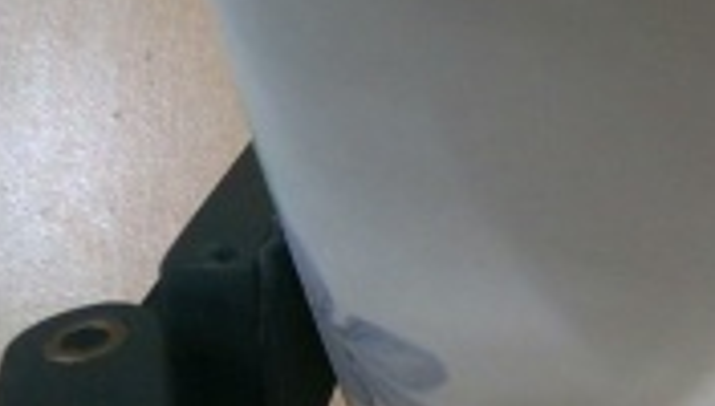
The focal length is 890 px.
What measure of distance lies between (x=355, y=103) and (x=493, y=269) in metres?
0.013

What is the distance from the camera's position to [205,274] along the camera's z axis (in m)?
0.072

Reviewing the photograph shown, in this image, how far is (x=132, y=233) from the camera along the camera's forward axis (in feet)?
0.520

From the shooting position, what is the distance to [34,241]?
160 mm

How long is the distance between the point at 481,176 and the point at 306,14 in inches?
0.46

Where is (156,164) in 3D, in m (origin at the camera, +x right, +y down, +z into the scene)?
(-0.034, -0.007, 0.161)

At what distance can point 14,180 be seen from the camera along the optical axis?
0.163m

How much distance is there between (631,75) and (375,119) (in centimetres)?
1.3

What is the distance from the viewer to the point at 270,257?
0.242ft

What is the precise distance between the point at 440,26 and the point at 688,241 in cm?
1.8

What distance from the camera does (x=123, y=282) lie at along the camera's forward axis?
0.513 feet

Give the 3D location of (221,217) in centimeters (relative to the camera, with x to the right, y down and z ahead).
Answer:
(-1.1, 0.1, 8.0)

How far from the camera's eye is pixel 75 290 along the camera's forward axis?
0.157 metres

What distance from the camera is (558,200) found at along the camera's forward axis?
44 millimetres

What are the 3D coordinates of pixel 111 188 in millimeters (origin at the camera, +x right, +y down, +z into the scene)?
(-41, -3, 161)

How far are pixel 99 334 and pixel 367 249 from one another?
0.027 meters

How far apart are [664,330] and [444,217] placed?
0.049 ft

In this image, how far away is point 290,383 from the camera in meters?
0.076
